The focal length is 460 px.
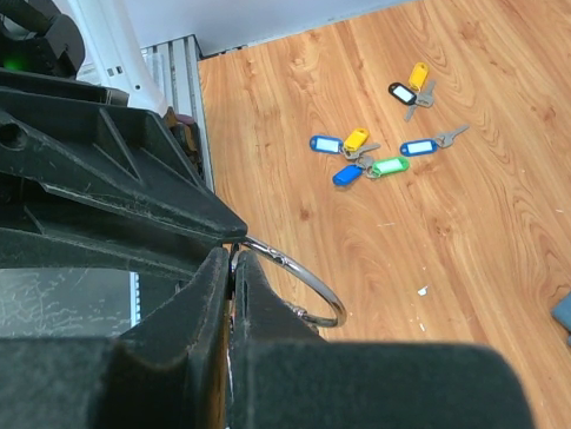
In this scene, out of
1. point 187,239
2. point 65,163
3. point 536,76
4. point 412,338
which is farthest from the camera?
point 536,76

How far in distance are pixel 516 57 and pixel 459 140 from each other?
0.175 metres

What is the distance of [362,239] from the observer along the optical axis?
58.5 centimetres

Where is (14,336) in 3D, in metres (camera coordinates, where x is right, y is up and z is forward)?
(-0.361, -0.163, 0.588)

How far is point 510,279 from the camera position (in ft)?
1.754

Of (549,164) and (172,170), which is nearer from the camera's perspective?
(172,170)

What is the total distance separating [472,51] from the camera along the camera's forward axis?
2.297 feet

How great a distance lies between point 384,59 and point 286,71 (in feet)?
0.507

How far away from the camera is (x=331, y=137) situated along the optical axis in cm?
66.5

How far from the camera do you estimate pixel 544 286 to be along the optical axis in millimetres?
526

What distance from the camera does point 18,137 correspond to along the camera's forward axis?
14.2 cm

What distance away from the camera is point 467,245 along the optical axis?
561 mm

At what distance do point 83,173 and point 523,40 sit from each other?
73.4 centimetres

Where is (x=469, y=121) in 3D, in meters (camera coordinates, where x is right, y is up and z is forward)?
(0.251, 0.127, 0.642)

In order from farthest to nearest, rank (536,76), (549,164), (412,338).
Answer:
(536,76) > (549,164) > (412,338)

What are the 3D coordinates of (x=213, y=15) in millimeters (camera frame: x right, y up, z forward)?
(-127, 350, 790)

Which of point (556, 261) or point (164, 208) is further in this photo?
point (556, 261)

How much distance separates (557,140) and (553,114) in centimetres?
4.3

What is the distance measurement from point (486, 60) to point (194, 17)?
1.580 feet

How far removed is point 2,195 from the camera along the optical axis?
0.157m

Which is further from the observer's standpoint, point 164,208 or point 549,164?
point 549,164

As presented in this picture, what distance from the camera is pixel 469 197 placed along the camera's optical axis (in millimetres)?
590

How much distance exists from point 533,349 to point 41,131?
1.689ft
